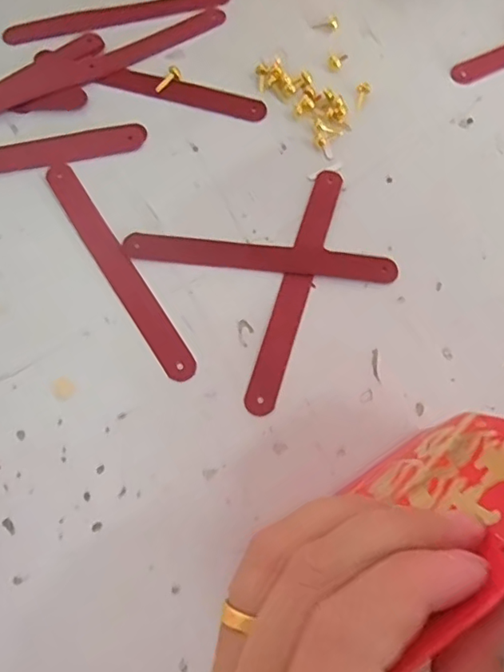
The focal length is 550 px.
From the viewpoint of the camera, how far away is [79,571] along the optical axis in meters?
0.219

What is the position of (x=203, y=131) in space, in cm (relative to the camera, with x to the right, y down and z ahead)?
(-2.6, -10.9, 29.1)

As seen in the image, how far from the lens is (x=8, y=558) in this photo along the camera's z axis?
0.220 m

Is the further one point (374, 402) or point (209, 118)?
point (209, 118)

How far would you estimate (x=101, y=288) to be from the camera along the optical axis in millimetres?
261

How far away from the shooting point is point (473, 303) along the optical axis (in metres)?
0.261

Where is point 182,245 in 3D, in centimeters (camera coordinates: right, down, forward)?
(-3.4, -4.4, 26.9)

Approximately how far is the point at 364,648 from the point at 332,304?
0.169 meters

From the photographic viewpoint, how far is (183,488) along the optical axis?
232mm

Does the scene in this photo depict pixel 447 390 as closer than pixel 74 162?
Yes

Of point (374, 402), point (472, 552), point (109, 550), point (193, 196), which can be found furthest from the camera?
point (193, 196)

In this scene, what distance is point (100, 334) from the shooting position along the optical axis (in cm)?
25.3

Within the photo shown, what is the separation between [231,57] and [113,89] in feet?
0.225

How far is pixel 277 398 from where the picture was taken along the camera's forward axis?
0.244 metres

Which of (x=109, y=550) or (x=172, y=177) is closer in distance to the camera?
(x=109, y=550)

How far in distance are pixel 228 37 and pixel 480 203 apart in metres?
0.170

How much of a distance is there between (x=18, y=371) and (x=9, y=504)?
5.7 cm

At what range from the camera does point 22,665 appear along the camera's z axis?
210mm

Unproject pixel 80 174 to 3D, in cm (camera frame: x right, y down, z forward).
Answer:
(-8.8, -8.3, 28.0)

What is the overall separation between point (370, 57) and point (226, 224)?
0.136 m

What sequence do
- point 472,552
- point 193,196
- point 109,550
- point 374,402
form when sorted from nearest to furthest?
point 472,552, point 109,550, point 374,402, point 193,196

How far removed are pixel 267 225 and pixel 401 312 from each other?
0.257 ft

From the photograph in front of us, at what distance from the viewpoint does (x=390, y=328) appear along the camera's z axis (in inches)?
10.12
